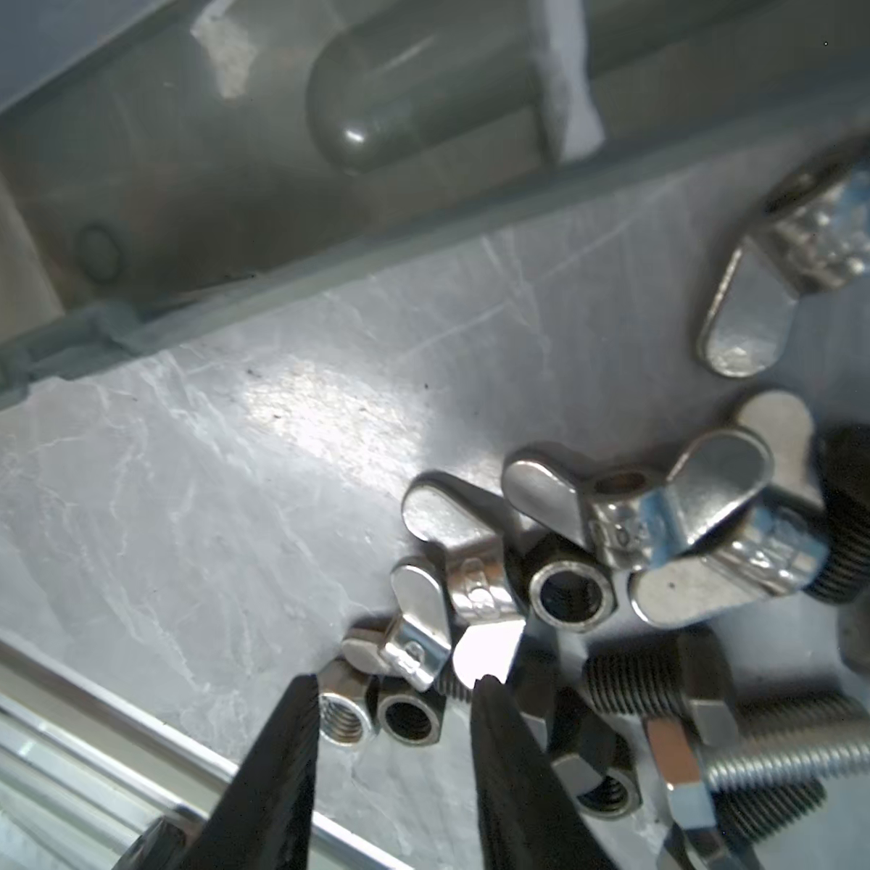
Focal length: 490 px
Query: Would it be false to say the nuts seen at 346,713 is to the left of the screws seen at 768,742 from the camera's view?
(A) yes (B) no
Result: (B) no
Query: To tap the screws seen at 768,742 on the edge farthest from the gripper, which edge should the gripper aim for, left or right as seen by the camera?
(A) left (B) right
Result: (B) right
